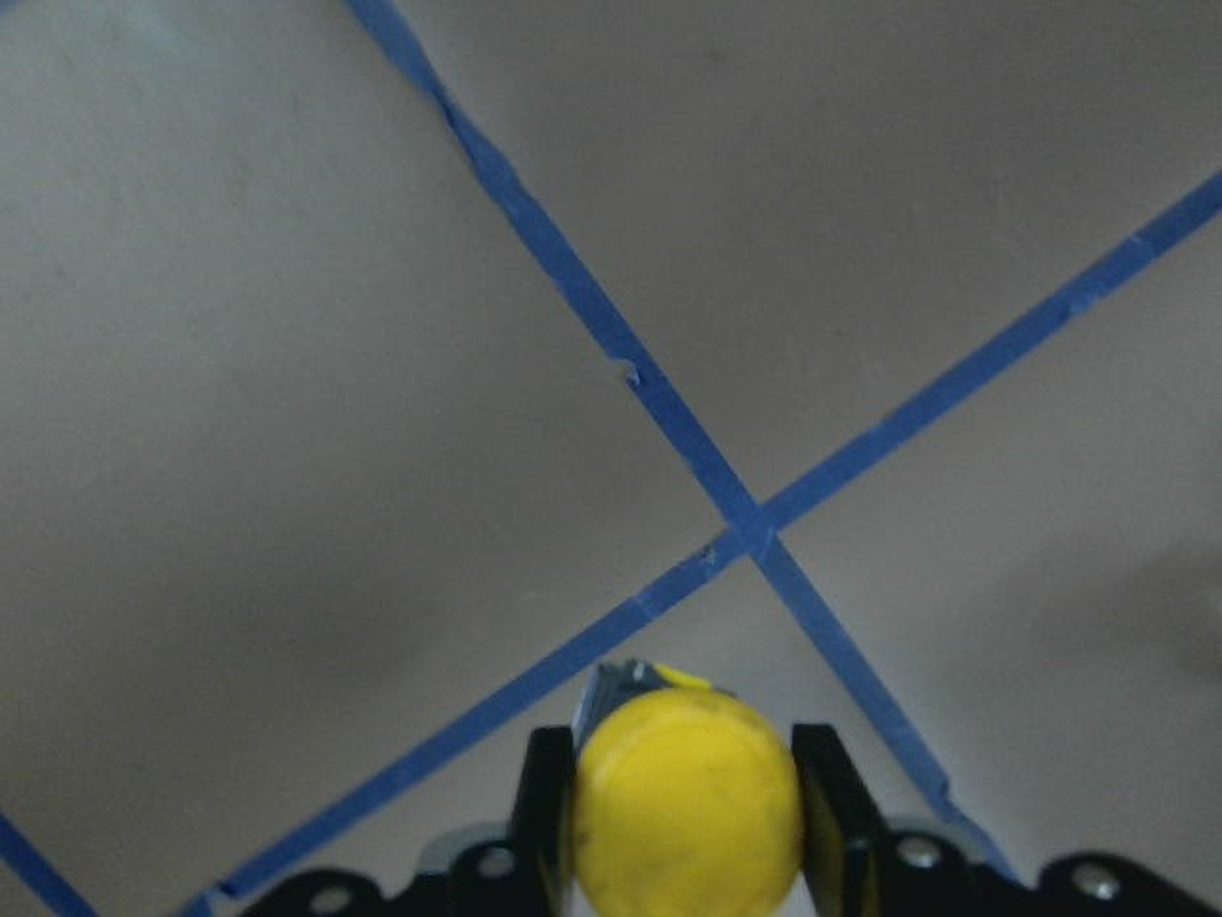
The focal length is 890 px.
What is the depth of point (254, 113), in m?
0.238
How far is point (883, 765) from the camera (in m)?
0.278
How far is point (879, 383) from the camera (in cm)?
25.7
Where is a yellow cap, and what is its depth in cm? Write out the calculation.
Pixel: (684, 807)
Edges: (575, 802), (799, 802)
Span in pixels = 799 − 575 = 224 px
Actual span ≈ 3.6 cm
Distance = focal length × actual span ÷ span in pixels = 890 × 3.6 ÷ 224 = 14.3 cm
